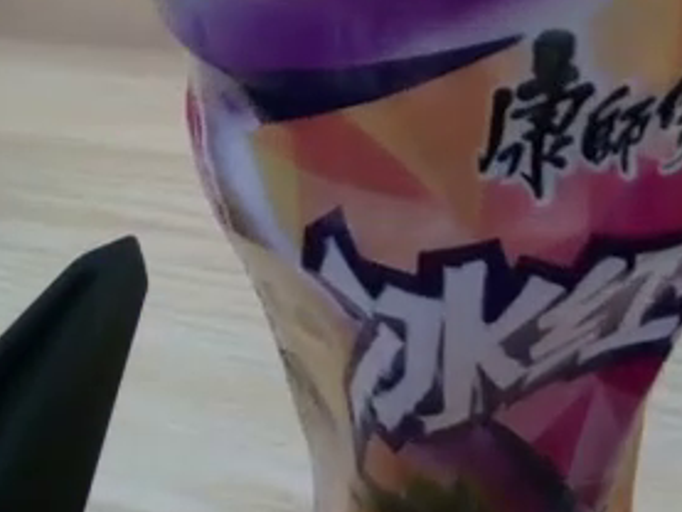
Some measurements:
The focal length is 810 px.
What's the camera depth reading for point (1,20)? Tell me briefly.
Approximately 49.2 centimetres.

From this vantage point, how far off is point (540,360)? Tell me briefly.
About 8.0 centimetres.

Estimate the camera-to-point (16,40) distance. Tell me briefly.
It's about 46.7 centimetres away.

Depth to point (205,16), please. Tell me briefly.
Somewhere near 6.6 centimetres.

